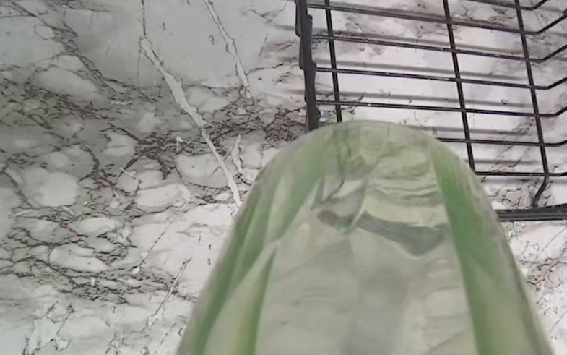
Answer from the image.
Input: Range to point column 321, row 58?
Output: 39.4 centimetres
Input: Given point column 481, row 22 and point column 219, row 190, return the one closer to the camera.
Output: Point column 219, row 190
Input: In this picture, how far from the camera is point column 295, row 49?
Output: 39.1 centimetres
